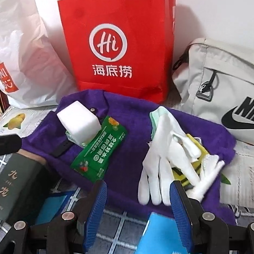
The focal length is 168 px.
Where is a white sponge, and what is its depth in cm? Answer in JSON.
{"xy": [78, 120], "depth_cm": 26.8}
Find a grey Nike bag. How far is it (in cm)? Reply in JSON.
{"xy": [246, 101], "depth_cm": 26.2}
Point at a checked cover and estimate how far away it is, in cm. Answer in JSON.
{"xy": [113, 231], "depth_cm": 21.5}
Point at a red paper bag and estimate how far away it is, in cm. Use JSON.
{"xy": [118, 46], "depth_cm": 28.9}
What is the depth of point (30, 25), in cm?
24.5
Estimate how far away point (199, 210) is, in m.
0.08
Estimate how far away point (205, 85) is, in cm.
29.4
